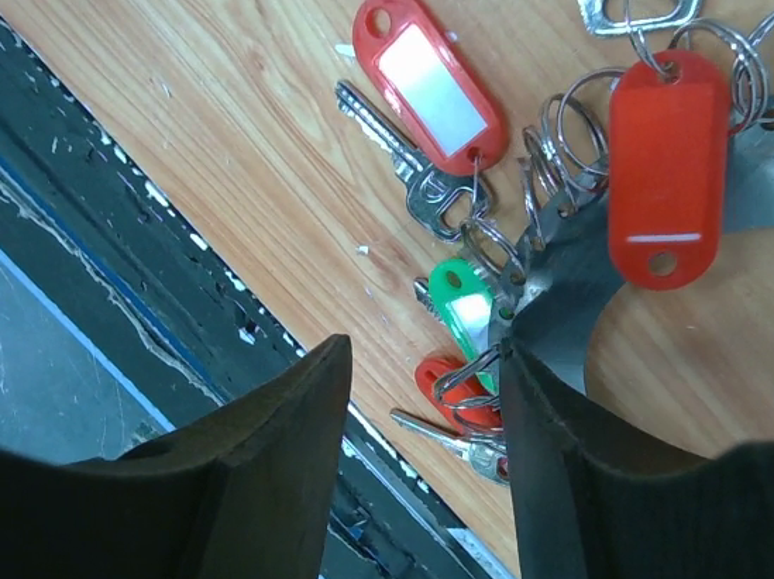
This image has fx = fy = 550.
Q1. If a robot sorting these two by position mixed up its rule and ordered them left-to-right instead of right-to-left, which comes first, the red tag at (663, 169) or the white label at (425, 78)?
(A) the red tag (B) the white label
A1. (B)

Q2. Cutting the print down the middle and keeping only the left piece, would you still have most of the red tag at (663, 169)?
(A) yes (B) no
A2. (B)

